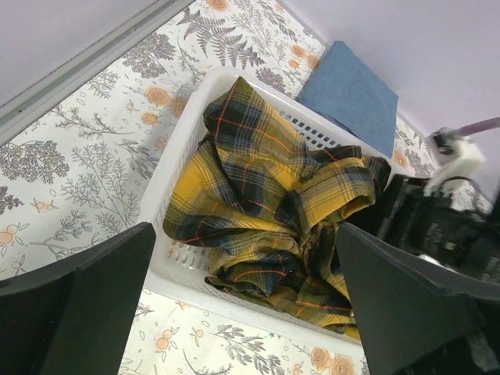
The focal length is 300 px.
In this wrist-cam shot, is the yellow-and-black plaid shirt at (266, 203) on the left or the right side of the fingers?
right
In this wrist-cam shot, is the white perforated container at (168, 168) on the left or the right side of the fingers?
left
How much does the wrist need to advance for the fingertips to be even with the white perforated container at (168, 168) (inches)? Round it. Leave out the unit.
5
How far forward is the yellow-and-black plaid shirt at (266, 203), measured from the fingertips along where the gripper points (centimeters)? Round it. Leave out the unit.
12
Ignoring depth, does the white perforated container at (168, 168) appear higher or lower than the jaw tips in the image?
higher
